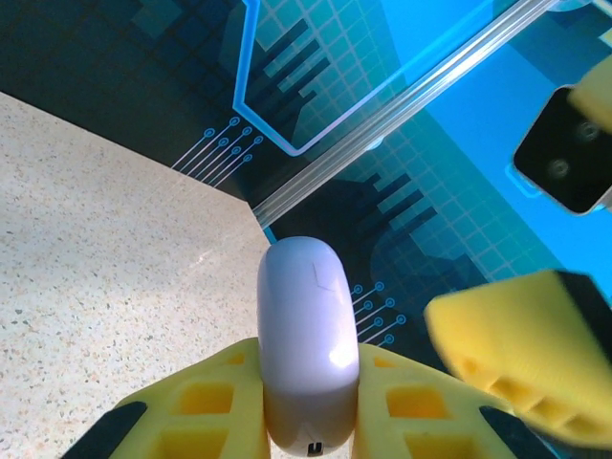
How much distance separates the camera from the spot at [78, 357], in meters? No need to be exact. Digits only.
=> 0.27
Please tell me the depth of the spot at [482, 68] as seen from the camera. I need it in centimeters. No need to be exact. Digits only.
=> 72
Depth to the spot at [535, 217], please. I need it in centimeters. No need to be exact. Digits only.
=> 64
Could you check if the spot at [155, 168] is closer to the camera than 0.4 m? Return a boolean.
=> false
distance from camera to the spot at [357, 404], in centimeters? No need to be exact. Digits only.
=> 7
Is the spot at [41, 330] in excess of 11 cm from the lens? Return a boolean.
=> true
